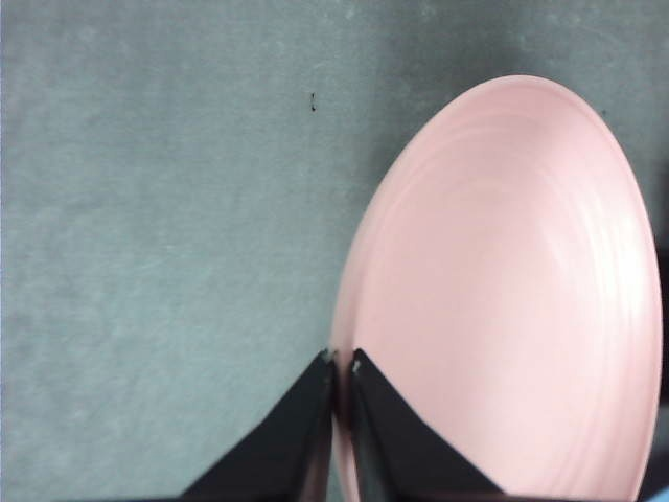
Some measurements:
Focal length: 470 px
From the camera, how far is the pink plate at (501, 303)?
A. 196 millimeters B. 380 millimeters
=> A
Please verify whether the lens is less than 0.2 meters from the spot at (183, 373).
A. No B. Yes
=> A
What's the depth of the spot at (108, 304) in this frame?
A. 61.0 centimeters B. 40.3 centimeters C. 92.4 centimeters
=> B
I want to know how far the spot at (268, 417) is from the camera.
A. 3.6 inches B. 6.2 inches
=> A
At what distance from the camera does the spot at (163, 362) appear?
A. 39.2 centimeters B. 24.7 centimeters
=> A
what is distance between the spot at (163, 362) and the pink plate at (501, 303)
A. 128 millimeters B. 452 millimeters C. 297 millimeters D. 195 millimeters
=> C
